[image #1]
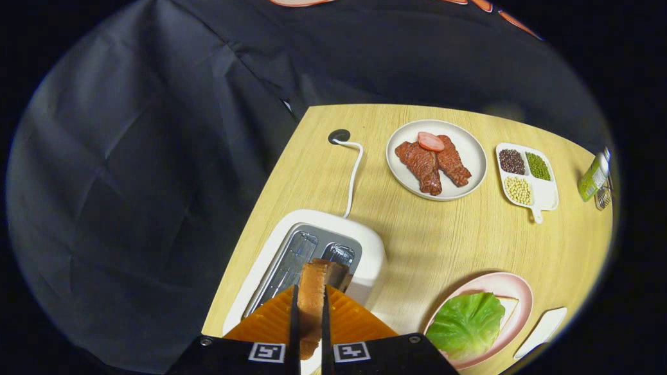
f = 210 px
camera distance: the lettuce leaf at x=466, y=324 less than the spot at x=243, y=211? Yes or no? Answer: yes
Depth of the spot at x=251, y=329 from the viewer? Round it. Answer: approx. 3 inches
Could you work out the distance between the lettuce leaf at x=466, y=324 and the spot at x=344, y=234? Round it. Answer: approx. 10 inches
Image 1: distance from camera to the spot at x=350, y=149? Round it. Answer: approx. 19 inches
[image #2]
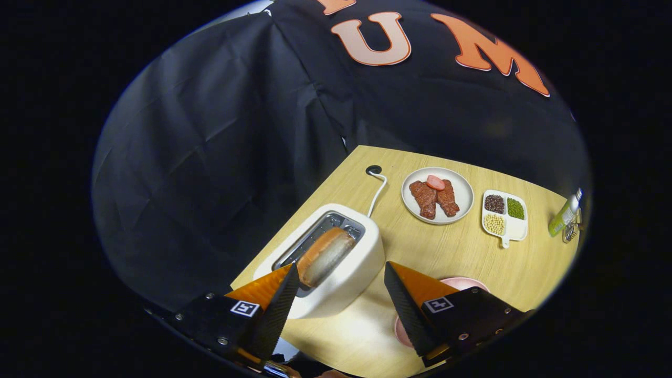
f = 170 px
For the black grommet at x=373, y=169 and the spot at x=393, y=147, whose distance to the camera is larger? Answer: the spot at x=393, y=147
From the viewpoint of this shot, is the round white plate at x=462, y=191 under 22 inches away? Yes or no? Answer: yes
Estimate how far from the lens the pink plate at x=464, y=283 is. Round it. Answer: approx. 9 inches
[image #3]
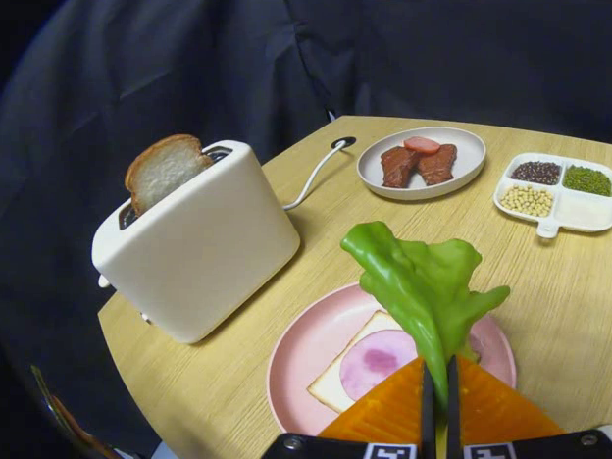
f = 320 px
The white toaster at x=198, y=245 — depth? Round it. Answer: approx. 13 inches
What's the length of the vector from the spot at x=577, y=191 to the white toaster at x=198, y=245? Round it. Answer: approx. 17 inches
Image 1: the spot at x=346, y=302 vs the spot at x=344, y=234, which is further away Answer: the spot at x=344, y=234
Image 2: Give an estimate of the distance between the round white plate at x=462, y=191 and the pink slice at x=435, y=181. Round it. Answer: approx. 4 inches
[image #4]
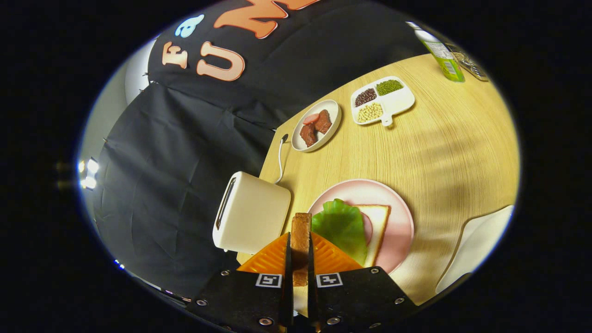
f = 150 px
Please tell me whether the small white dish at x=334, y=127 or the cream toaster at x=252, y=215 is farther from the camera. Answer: the small white dish
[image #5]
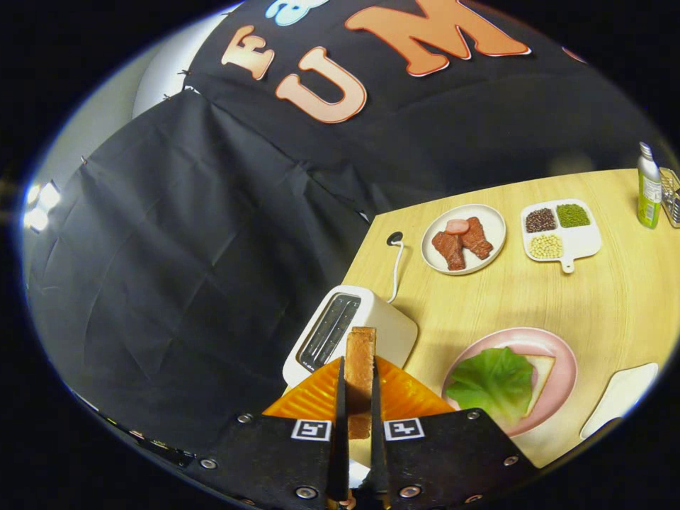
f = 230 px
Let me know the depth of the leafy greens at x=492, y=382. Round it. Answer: approx. 9 inches
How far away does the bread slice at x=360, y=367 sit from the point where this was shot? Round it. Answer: approx. 5 inches
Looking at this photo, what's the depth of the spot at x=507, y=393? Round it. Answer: approx. 7 inches
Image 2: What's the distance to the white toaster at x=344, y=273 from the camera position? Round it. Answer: approx. 8 inches
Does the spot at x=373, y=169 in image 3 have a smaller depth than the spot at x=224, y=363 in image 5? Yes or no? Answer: yes
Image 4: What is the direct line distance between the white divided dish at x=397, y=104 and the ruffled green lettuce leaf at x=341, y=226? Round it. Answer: approx. 11 inches
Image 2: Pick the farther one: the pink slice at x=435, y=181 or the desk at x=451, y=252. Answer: the pink slice
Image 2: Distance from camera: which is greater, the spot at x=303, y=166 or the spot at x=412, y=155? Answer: the spot at x=303, y=166
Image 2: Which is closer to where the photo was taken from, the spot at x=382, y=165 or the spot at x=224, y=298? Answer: the spot at x=224, y=298
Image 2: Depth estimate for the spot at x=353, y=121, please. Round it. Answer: approx. 35 inches
